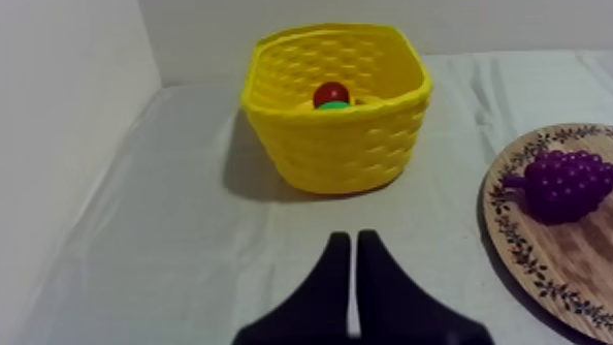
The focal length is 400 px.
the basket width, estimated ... 17.6 centimetres
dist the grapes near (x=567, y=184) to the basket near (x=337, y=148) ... 22.6 centimetres
